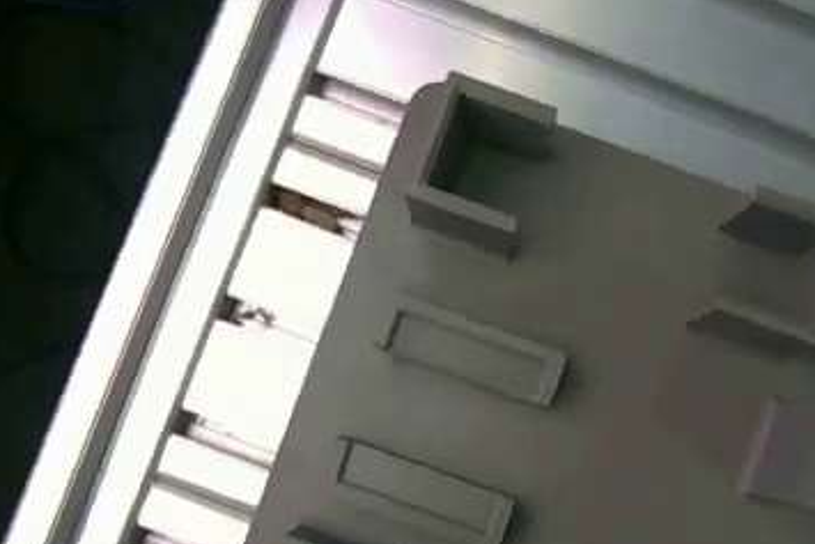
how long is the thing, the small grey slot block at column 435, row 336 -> It's about 5 cm long.
